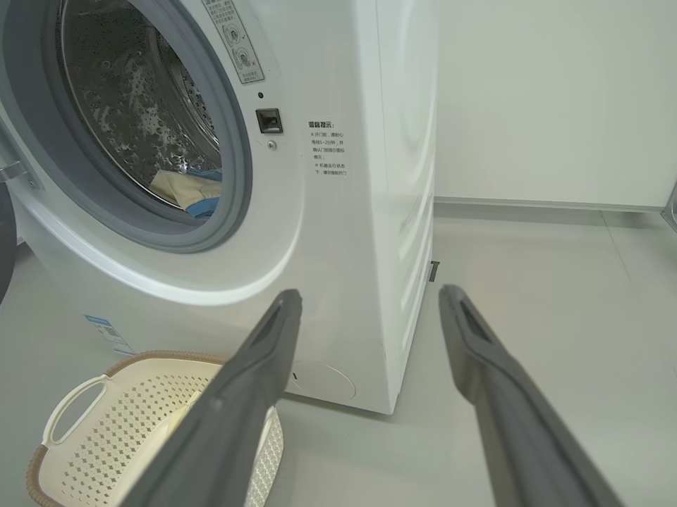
Calculate the distance from the point at (x=155, y=236) to the point at (x=57, y=236). Measure in centimetres. 16.8
Camera-to-point at (x=57, y=236) range, in centimetres? 53.0
Looking at this photo, what's the depth of the point at (x=356, y=484), in centimetres? 48.1
